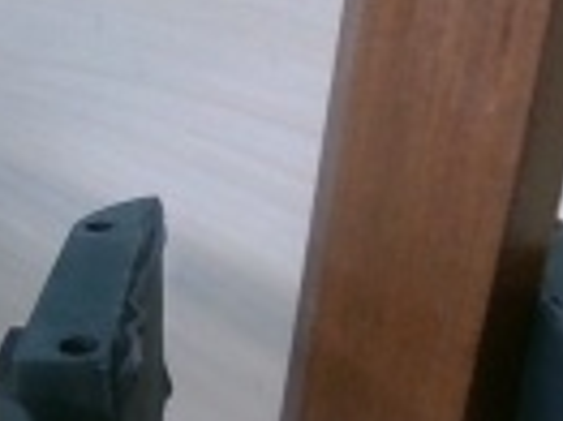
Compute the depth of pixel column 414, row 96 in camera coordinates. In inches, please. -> Pixel column 414, row 96 sits about 3.2 in away.
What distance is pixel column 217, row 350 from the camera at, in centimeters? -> Depth: 10.7 cm.
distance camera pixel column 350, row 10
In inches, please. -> 3.4 in, roughly.
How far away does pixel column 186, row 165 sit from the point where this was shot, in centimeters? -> Its depth is about 11.3 cm.
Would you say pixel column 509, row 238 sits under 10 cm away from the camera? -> yep
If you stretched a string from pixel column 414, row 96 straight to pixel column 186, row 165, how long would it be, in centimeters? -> It comes to 4.0 cm.
